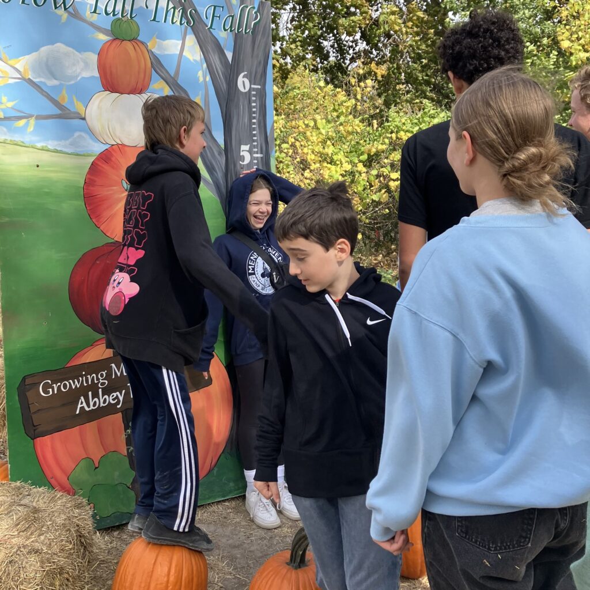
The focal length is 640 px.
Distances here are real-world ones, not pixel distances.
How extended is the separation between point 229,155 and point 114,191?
706 millimetres

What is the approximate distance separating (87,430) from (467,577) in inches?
94.6

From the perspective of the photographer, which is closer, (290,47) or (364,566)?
(364,566)

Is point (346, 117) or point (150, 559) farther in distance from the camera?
point (346, 117)

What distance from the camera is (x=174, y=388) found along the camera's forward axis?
103 inches

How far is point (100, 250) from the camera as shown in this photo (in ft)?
10.8

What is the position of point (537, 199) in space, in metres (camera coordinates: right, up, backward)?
(0.49, 0.19, -1.29)

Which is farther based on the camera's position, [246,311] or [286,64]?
[286,64]

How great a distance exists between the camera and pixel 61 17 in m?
3.10

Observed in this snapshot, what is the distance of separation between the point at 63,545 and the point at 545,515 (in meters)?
2.02

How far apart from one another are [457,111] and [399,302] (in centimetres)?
42

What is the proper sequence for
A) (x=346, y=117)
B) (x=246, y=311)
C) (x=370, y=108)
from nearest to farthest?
1. (x=246, y=311)
2. (x=346, y=117)
3. (x=370, y=108)

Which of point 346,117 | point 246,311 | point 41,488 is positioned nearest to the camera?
point 246,311

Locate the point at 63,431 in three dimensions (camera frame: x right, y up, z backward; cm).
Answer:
(-115, -68, -320)

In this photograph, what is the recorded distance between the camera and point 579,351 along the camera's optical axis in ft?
4.06

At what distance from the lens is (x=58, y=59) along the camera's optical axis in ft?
10.2

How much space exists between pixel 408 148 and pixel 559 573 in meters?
1.58

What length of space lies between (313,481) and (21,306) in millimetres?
1868

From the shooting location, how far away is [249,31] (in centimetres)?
366

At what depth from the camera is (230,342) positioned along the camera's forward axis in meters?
3.74

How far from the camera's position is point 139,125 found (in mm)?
3359

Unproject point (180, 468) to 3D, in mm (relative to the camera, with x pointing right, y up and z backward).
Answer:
(-473, -718, -2658)

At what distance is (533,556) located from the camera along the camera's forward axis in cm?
133
